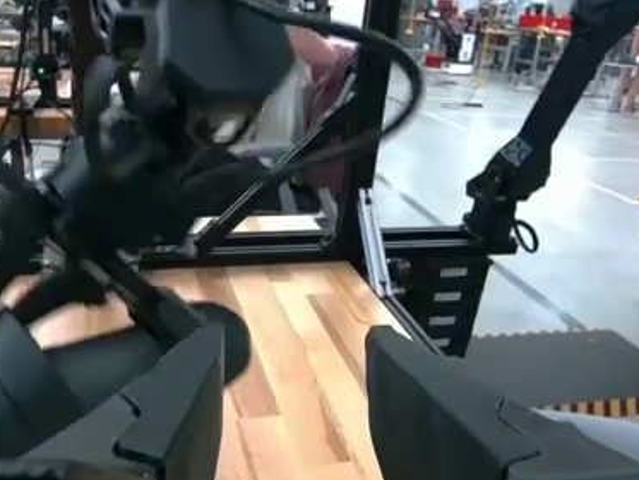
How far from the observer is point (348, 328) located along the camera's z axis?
2.194 feet

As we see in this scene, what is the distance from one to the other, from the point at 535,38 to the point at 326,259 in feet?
17.819

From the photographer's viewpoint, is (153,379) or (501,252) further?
(501,252)

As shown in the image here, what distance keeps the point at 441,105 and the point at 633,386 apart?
3.577m

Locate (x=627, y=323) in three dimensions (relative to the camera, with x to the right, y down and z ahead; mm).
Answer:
(1417, 389, 2743)

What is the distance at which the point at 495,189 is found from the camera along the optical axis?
0.896 metres

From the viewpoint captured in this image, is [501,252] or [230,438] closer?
[230,438]

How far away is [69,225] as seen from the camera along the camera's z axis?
0.275 meters

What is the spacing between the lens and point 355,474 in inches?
18.01

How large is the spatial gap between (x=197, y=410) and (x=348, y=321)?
0.611 meters

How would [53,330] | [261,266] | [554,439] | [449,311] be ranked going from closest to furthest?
[554,439], [53,330], [261,266], [449,311]

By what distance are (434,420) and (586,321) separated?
292.4cm

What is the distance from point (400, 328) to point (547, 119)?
379 millimetres

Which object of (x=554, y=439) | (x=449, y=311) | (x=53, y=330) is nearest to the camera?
(x=554, y=439)

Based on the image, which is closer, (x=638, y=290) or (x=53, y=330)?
(x=53, y=330)

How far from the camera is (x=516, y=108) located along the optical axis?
539.9cm

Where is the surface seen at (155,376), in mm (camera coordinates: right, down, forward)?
(-24, 20, 79)

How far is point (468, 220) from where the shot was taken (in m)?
0.950

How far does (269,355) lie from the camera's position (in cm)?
59.5

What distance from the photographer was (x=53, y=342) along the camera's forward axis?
1.847ft

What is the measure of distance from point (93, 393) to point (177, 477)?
22.3 cm

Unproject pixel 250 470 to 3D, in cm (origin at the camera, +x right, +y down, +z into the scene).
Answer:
(-5.7, 18.9, 44.4)

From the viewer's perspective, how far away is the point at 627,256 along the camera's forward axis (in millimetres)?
3525
